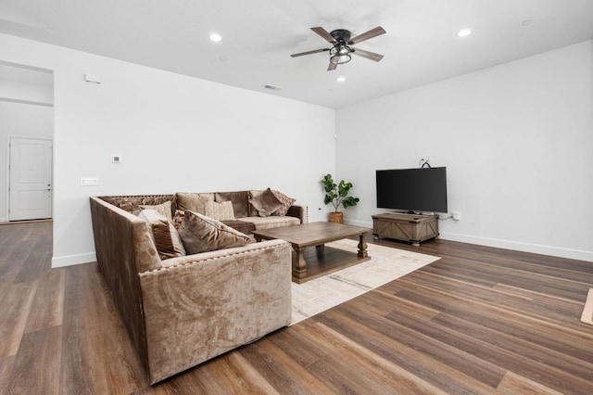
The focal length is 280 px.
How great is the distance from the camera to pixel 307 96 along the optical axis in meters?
5.73

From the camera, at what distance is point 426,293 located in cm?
259

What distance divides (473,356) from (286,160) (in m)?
4.75

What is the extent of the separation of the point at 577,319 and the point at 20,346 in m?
3.93

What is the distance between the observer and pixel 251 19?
293 centimetres

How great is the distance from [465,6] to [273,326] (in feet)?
11.3

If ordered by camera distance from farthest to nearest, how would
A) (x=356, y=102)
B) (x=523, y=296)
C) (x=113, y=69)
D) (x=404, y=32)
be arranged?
(x=356, y=102) > (x=113, y=69) > (x=404, y=32) > (x=523, y=296)

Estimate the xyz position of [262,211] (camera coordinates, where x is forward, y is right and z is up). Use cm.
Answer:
(475, -58, -25)

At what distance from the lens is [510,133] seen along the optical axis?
13.5ft

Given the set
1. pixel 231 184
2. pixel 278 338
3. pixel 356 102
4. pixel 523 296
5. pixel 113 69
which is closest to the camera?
pixel 278 338

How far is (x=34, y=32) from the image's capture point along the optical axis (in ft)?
10.4

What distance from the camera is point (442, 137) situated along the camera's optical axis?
486 cm

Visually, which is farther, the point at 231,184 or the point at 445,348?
the point at 231,184

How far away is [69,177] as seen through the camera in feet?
11.7

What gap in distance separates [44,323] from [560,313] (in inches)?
157

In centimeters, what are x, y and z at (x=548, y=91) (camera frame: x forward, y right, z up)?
(377, 346, 145)

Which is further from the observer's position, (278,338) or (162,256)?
(278,338)

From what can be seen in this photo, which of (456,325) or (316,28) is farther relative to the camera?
(316,28)

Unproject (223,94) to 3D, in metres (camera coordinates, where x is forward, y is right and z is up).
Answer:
(4.92, -1.30, 1.84)

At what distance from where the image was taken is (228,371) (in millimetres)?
1540

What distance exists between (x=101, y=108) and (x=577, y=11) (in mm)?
5703

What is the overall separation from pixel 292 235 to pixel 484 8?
3087mm

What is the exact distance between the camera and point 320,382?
145 cm
